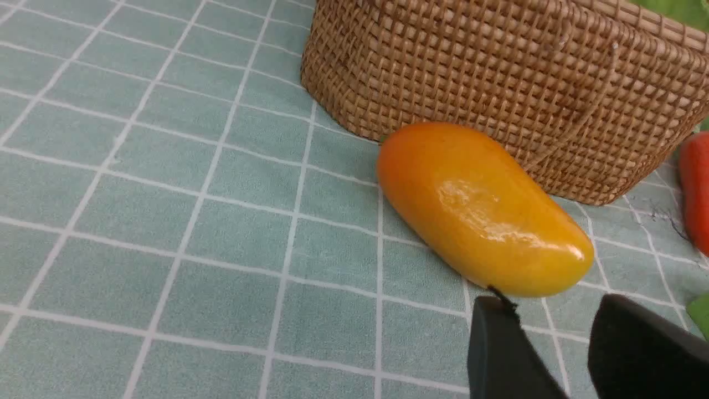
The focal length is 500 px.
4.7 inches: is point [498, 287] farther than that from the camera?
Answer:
Yes
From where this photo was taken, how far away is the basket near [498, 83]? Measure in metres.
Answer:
0.277 metres
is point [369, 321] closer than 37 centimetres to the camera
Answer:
Yes
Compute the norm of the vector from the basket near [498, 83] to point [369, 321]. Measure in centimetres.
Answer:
14.7 centimetres
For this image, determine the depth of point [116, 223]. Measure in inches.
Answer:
9.5 inches
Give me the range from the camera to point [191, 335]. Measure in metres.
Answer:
0.214 metres
